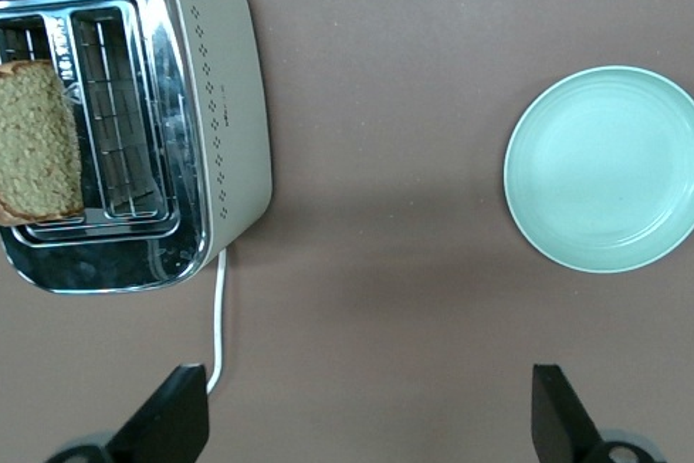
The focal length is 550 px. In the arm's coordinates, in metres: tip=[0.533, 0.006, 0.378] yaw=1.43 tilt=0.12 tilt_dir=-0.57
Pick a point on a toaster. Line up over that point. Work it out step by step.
Toaster: at (144, 30)
Spot straight below the gripper: (416, 153)
Offset right in the image ≈ -0.170 m
Offset up in the image ≈ 0.113 m
Image right, in the arm's axes = (cos(yaw), sin(yaw)) = (cos(1.43), sin(1.43)) = (0.140, 0.990)
Image up, in the arm's axes = (-sin(yaw), cos(yaw)) = (-0.990, 0.140)
Move = offset right × image right + offset up × image up = -0.170 × (0.140, 0.990) + 0.113 × (-0.990, 0.140) = (-0.136, -0.152) m
Target = tip + move = (0.533, 0.006) + (-0.136, -0.152) = (0.397, -0.146) m
Length of the move = √((-0.136)² + (-0.152)²) = 0.204 m
Lined up to begin with (within 0.02 m)? 0.204 ≥ 0.02, so no
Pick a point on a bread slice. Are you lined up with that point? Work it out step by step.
Bread slice: at (14, 151)
Spot straight below the gripper: (416, 153)
Offset right in the image ≈ -0.248 m
Offset up in the image ≈ 0.040 m
Image right, in the arm's axes = (cos(yaw), sin(yaw)) = (cos(1.43), sin(1.43)) = (0.140, 0.990)
Image up, in the arm's axes = (-sin(yaw), cos(yaw)) = (-0.990, 0.140)
Move = offset right × image right + offset up × image up = -0.248 × (0.140, 0.990) + 0.040 × (-0.990, 0.140) = (-0.074, -0.240) m
Target = tip + move = (0.533, 0.006) + (-0.074, -0.240) = (0.459, -0.234) m
Length of the move = √((-0.074)² + (-0.240)²) = 0.251 m
Lined up (within 0.02 m)? 0.251 ≥ 0.02, so no
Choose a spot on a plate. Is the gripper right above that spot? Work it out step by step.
Plate: at (610, 155)
Spot straight below the gripper: (416, 153)
Offset right in the image ≈ 0.189 m
Offset up in the image ≈ -0.002 m
Image right, in the arm's axes = (cos(yaw), sin(yaw)) = (cos(1.43), sin(1.43)) = (0.140, 0.990)
Image up, in the arm's axes = (-sin(yaw), cos(yaw)) = (-0.990, 0.140)
Move = offset right × image right + offset up × image up = 0.189 × (0.140, 0.990) + (-0.002) × (-0.990, 0.140) = (0.028, 0.187) m
Target = tip + move = (0.533, 0.006) + (0.028, 0.187) = (0.561, 0.193) m
Length of the move = √(0.028² + 0.187²) = 0.189 m
Lined up (within 0.02 m)? 0.189 ≥ 0.02, so no
